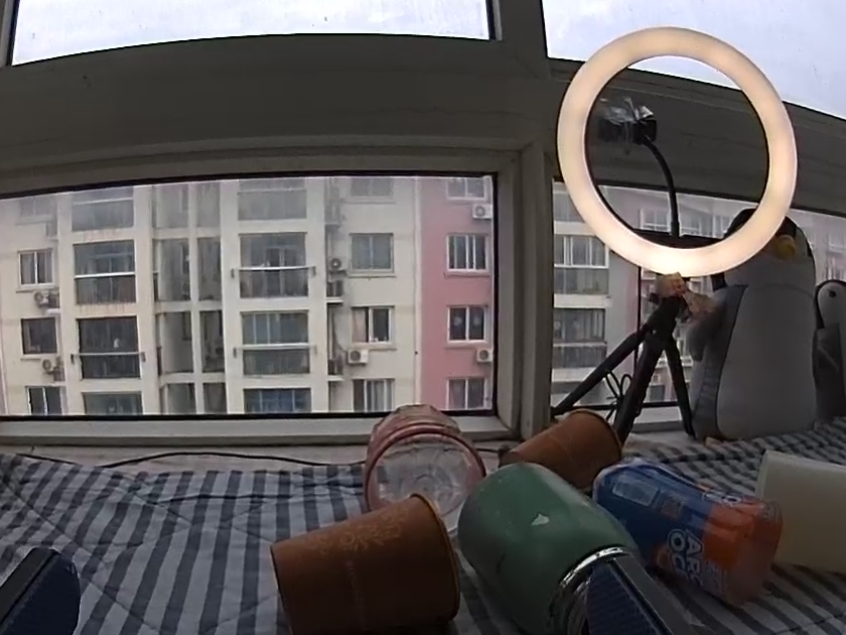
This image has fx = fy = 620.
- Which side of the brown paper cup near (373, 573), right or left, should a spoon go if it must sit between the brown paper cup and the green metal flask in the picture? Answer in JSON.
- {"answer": "right"}
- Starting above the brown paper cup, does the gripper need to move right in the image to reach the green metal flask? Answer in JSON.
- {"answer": "yes"}
